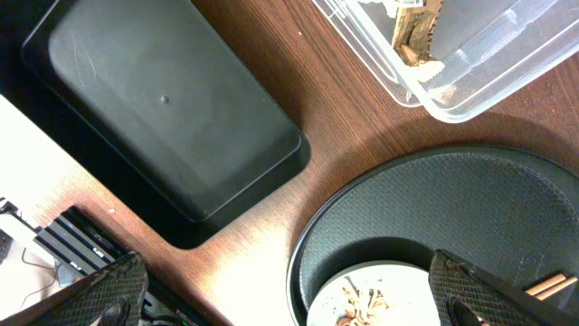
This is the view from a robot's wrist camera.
Which way the round tray @ column 479, row 202 moves to reach the shallow black rectangular tray @ column 161, row 114, left or right in the image: left.
The vertical direction in the picture that takes the shallow black rectangular tray @ column 161, row 114 to the round tray @ column 479, row 202 is down.
